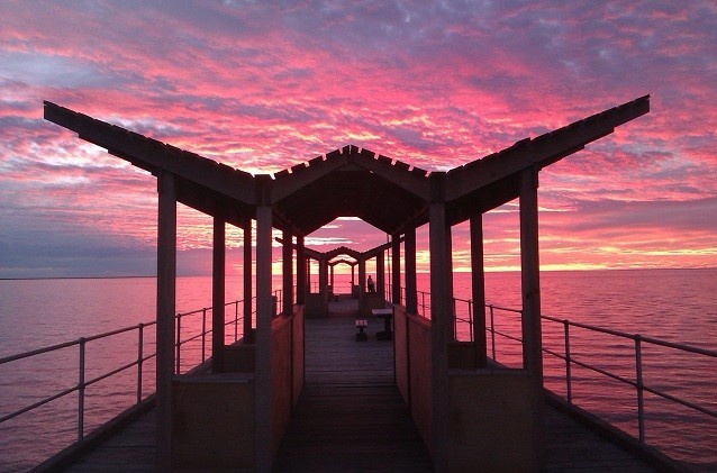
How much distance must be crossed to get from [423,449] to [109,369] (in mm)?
31649

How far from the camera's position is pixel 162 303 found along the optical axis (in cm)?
521

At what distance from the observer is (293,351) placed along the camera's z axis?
25.1ft

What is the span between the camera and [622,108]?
5418 mm

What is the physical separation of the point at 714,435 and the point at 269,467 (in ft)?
51.1

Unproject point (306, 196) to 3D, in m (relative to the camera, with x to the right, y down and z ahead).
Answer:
(-0.65, -0.50, 6.82)

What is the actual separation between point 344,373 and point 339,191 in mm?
4402

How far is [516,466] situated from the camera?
513cm

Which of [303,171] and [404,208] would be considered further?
[404,208]

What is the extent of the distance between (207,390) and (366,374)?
512 cm

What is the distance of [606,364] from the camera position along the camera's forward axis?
27750 millimetres

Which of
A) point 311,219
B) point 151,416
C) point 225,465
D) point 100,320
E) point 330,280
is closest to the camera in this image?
point 225,465

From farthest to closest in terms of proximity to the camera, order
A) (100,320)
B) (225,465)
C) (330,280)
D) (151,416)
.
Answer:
(100,320) → (330,280) → (151,416) → (225,465)

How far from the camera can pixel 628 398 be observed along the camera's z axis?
2016cm

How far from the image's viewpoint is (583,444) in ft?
19.0

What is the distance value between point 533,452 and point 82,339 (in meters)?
4.56

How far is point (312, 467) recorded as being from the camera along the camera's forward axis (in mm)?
5328

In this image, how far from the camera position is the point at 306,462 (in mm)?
5492

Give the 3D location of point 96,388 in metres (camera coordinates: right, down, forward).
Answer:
(-12.85, 7.43, 26.91)

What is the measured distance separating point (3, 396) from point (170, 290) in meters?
26.0

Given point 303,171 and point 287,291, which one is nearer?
point 303,171

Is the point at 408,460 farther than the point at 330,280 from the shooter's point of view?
No

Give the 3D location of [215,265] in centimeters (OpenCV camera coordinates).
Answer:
(-184, 37, 705)
